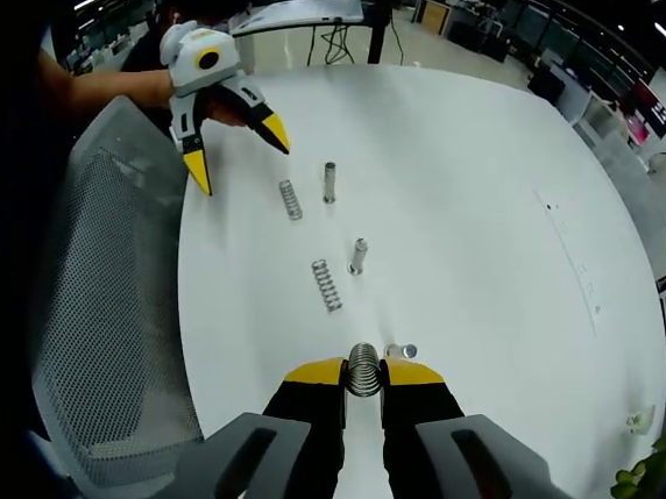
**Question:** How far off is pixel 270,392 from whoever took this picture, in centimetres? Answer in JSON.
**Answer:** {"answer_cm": 20.1}

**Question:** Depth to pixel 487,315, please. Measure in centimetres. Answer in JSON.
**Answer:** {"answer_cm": 23.3}

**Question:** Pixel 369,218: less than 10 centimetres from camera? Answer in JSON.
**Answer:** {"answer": false}

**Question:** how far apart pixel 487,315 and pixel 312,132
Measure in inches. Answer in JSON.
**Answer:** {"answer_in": 14.0}

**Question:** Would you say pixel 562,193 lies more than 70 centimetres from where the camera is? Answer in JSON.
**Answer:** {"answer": false}

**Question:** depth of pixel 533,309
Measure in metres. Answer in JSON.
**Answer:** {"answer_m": 0.234}

